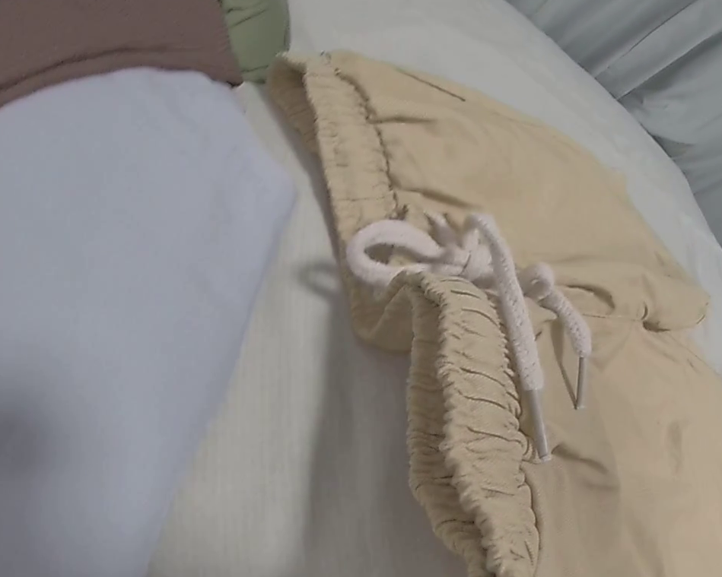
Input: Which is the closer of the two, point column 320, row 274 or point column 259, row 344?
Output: Point column 259, row 344.
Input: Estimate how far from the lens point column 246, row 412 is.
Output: 122 mm.
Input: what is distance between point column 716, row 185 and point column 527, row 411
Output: 1888 mm.
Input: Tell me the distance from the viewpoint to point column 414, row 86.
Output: 269 mm.
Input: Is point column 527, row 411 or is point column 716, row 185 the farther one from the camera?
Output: Point column 716, row 185.
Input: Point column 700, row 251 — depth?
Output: 622 mm.
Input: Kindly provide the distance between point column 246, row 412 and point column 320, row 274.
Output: 65 mm.
